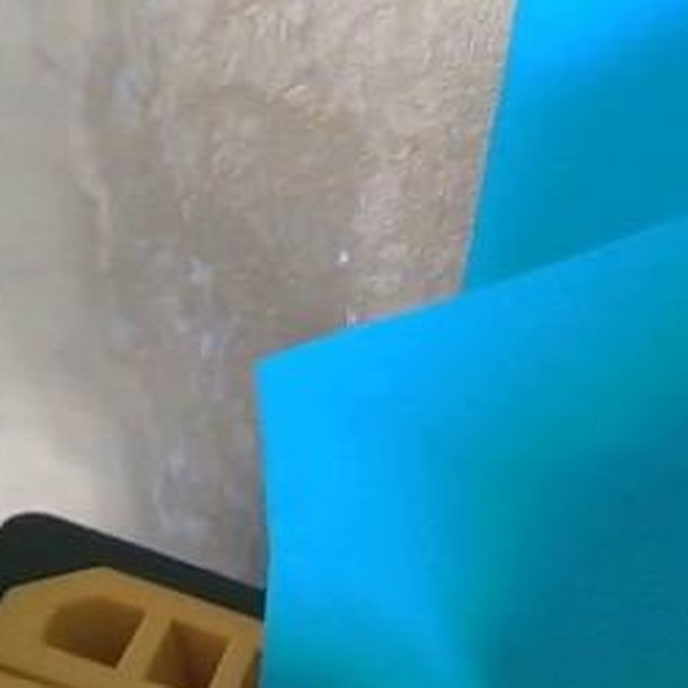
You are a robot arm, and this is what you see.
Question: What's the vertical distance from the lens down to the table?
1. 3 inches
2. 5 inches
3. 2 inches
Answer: 1. 3 inches

